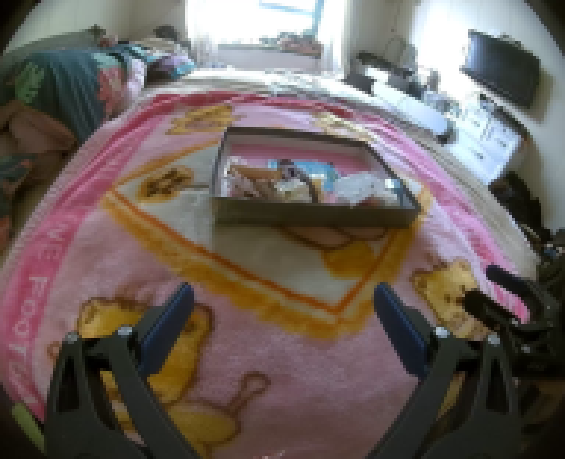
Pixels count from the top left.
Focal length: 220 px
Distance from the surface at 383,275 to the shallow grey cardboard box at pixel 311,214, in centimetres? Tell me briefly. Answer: Roughly 11.4 cm.
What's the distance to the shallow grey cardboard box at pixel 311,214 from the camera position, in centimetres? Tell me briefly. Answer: Close to 26.2 cm.
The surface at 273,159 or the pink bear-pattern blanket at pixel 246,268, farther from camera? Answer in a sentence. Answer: The surface at 273,159 is the more distant one.
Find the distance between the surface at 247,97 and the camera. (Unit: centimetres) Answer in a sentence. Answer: It's 62.0 cm away.
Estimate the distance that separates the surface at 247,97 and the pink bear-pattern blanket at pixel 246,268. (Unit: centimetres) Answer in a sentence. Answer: My estimate is 62.7 cm.
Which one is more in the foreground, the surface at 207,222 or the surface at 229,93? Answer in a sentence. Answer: The surface at 207,222 is the nearer one.
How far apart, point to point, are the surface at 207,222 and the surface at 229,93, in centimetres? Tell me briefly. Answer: About 57.6 cm.
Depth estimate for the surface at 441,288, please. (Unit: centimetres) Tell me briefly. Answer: Around 23.0 cm.
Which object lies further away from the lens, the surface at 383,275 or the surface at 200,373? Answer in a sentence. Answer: The surface at 383,275 is more distant.
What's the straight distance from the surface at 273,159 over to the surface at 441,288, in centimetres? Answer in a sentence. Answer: They're about 34.0 cm apart.
